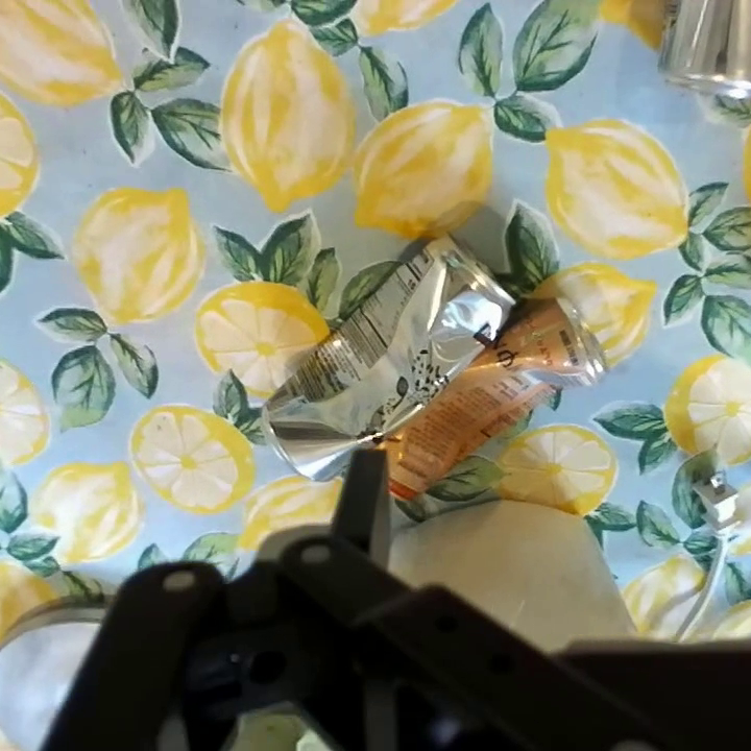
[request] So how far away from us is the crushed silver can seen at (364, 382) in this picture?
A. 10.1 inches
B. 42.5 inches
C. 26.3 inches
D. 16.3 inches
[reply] D
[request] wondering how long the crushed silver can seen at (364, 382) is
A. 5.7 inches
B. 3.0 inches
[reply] A
